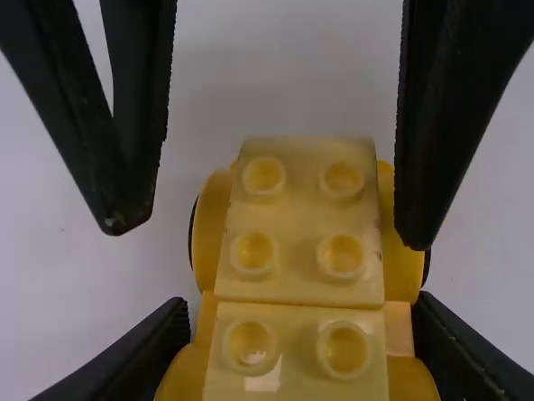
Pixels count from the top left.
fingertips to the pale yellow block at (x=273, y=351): 3 centimetres
